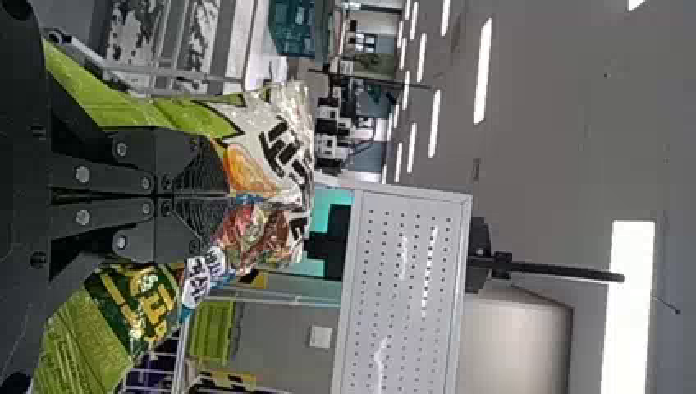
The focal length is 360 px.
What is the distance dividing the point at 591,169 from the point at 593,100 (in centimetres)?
47.0

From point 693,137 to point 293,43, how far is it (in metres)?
1.888

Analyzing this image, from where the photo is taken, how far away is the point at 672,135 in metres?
1.665

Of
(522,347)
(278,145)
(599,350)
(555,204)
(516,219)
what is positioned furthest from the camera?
(516,219)

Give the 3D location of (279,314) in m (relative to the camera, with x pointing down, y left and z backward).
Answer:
(0.729, 0.419, -2.177)

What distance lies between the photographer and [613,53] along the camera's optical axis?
7.125 feet

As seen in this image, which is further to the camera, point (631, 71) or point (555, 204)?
point (555, 204)

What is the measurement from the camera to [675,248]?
5.066ft

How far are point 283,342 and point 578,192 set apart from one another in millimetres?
2094

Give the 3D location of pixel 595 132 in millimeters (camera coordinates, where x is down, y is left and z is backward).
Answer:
(-397, -1544, -2204)

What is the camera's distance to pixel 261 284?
7.150 ft

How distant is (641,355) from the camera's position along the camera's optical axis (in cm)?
160.0

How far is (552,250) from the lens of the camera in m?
2.442

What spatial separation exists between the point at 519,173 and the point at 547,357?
1.517 m

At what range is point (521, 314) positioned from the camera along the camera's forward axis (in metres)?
2.181

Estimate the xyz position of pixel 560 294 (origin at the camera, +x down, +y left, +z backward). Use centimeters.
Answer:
(65.4, -139.9, -232.4)

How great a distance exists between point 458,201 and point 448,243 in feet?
0.233

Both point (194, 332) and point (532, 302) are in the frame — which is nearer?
point (194, 332)

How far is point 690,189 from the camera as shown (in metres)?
1.532

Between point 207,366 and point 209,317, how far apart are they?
0.536m

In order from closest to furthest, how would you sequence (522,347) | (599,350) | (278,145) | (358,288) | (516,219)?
(278,145), (358,288), (599,350), (522,347), (516,219)

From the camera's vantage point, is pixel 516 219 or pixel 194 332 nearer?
pixel 194 332

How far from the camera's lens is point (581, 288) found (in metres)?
2.142
